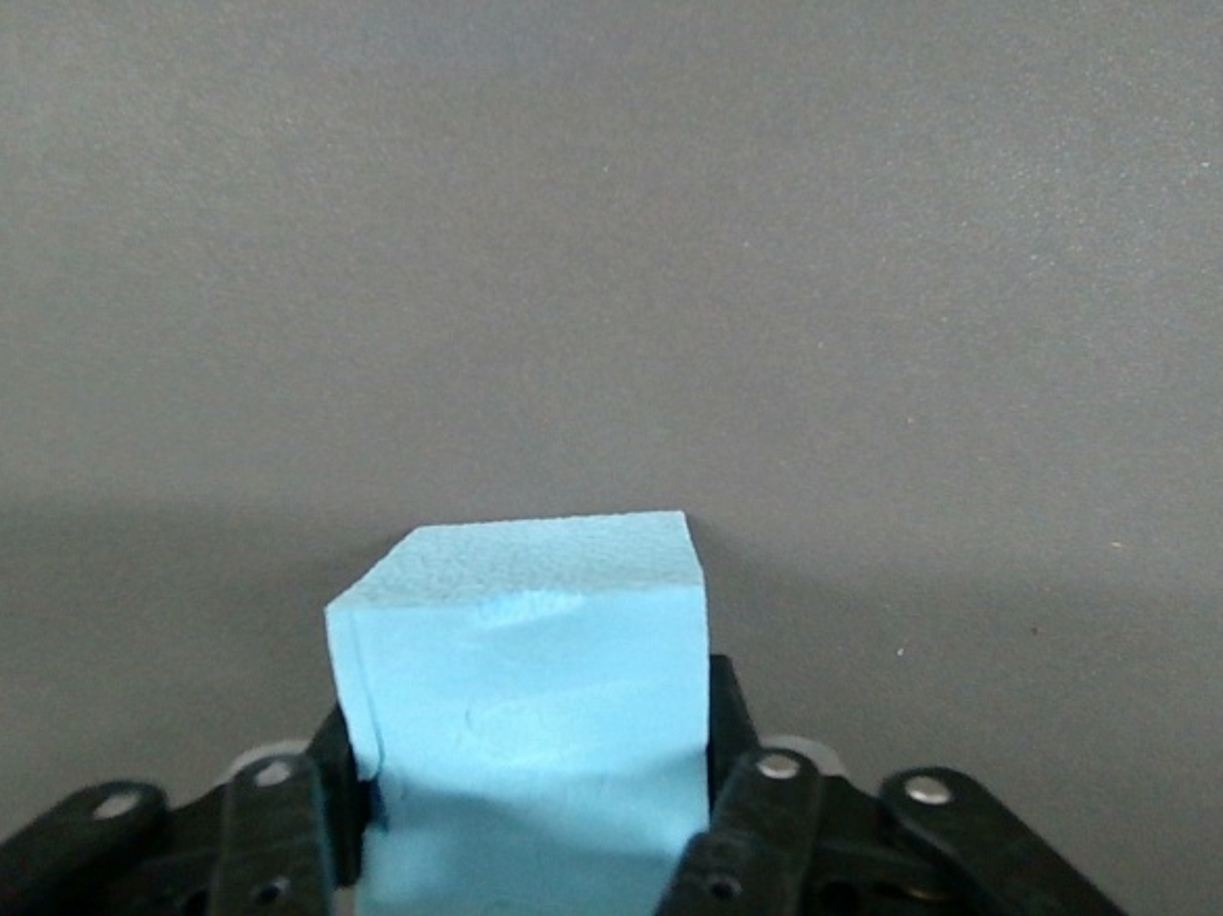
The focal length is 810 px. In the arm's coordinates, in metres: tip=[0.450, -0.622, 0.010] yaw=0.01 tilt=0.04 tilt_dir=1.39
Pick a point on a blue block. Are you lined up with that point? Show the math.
Blue block: at (522, 677)
Going straight down, the gripper lands at: (550, 729)
Gap right in the image ≈ -0.002 m
Gap up in the image ≈ 0.025 m
Image right, in the arm's axes = (cos(yaw), sin(yaw)) = (cos(0.01), sin(0.01)) = (1.000, 0.010)
Image up, in the arm's axes = (-sin(yaw), cos(yaw)) = (-0.010, 1.000)
Move = gap right · image right + gap up · image up = -0.002 · (1.000, 0.010) + 0.025 · (-0.010, 1.000) = (-0.002, 0.025) m
New position = tip + move = (0.450, -0.622) + (-0.002, 0.025) = (0.448, -0.597) m
Distance to move = √((-0.002)² + 0.025²) = 0.025 m
Lined up (within 0.02 m)? 0.025 ≥ 0.02, so no
